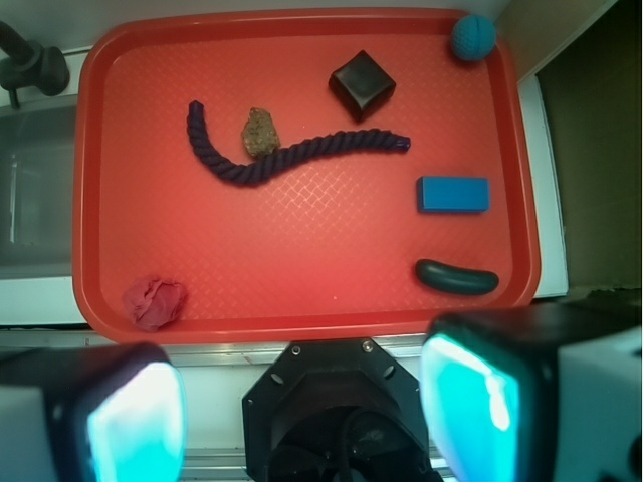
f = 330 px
Measured from the camera, the spot at 103,213 is twelve inches away.
The distance from the camera to the spot at 554,63 is twelve inches.
In this image, the depth of the spot at 566,110 is roughly twelve inches.
The range from the camera to the spot at 339,288 is twelve inches.
The picture puts the spot at 587,139 at a depth of eleven inches.
From the lens, the spot at 311,68 is about thirteen inches away.
From the look of it, the spot at 137,328 is eleven inches from the camera.
In the real scene, the spot at 103,213 and the spot at 587,139 are separated by eighteen inches, point to point.
